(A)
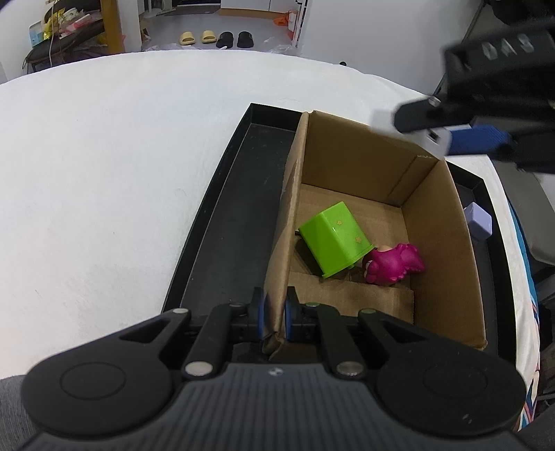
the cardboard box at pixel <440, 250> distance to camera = 7.5 in
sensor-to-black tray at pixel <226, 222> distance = 9.5 in
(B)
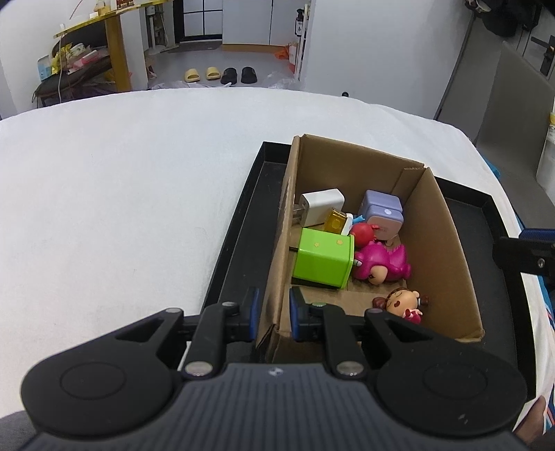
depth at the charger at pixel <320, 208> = 9.2 in
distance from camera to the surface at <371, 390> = 2.0 in
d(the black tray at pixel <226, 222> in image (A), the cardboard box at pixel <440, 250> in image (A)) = 7.8 in
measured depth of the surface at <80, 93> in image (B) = 34.5 in
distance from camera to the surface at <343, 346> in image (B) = 2.7 in
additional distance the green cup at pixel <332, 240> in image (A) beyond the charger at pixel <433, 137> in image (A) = 2.9 in
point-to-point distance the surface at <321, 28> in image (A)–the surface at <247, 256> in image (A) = 52.6 in
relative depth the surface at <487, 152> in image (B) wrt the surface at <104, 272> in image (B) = 11.6 in
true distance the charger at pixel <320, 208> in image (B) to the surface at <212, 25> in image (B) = 114.0 in
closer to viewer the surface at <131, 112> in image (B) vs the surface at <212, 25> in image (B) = the surface at <131, 112> in image (B)
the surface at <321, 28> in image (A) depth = 39.3 in
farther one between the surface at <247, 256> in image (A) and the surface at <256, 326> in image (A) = the surface at <247, 256> in image (A)
